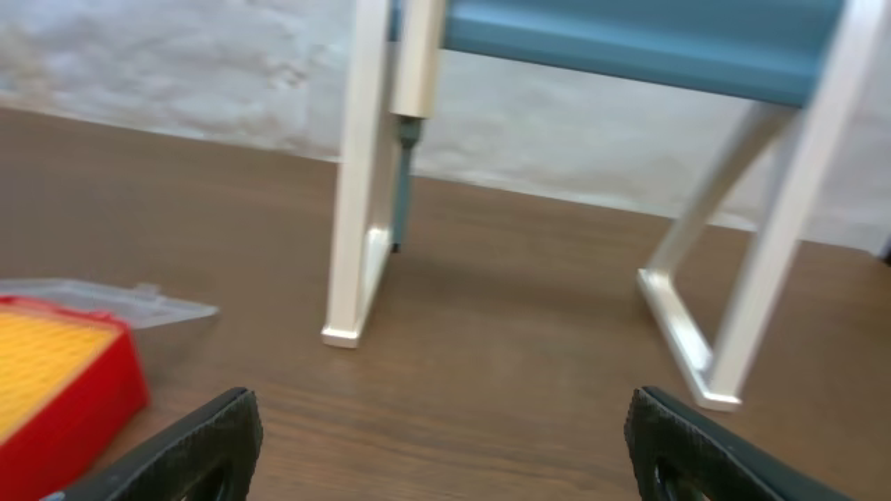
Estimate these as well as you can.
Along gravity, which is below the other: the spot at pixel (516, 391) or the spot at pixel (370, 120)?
spot at pixel (516, 391)
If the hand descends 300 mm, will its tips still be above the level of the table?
no
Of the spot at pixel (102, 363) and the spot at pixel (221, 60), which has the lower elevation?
spot at pixel (102, 363)
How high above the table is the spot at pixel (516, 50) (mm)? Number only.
210
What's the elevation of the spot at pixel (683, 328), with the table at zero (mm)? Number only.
20
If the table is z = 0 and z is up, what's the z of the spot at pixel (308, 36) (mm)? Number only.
153
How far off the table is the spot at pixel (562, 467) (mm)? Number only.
0
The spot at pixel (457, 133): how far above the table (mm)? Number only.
64
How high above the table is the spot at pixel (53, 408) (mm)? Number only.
57
